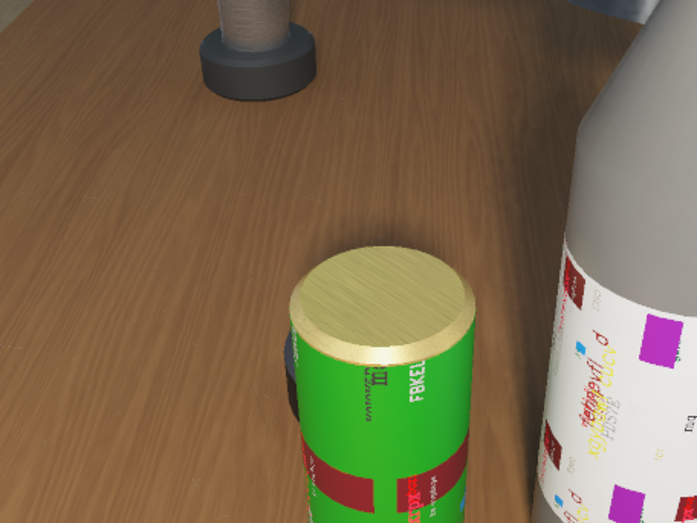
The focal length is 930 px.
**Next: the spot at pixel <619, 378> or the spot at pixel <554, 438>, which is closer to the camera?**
The spot at pixel <619, 378>

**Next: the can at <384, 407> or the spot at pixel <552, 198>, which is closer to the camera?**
The can at <384, 407>

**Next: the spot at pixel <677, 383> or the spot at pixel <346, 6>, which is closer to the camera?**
The spot at pixel <677, 383>

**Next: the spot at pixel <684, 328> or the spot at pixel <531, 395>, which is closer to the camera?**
The spot at pixel <684, 328>

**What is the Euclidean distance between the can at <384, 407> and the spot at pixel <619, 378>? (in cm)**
7.8 centimeters

